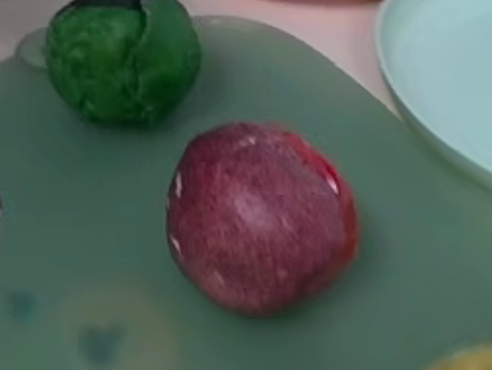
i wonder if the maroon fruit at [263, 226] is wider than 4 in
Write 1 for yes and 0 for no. 0
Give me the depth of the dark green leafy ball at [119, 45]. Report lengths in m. 0.282
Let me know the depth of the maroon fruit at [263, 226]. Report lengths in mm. 221
